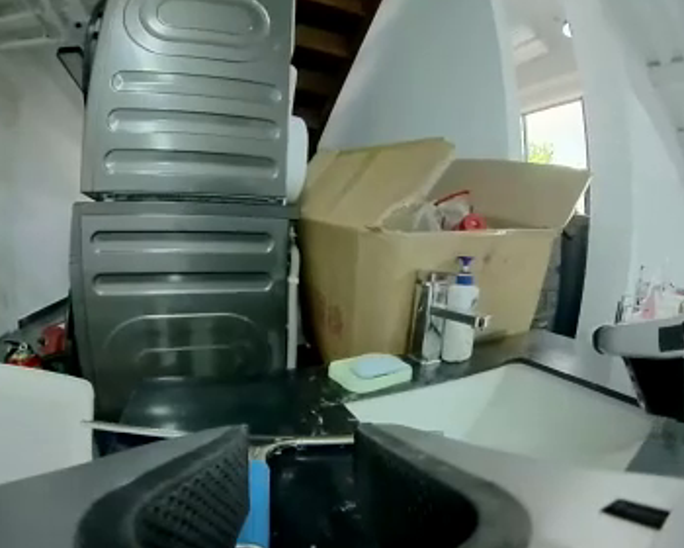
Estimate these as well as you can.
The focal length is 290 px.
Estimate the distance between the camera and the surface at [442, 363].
About 56.0 cm.
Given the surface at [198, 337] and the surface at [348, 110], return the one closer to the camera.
The surface at [198, 337].
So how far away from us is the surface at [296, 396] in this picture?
About 39.1 cm.
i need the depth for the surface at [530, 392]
About 46.2 cm.
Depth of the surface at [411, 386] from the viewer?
About 45.6 cm.
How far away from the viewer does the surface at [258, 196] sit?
About 67.8 cm.
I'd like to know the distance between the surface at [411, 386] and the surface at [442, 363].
About 13.4 cm.
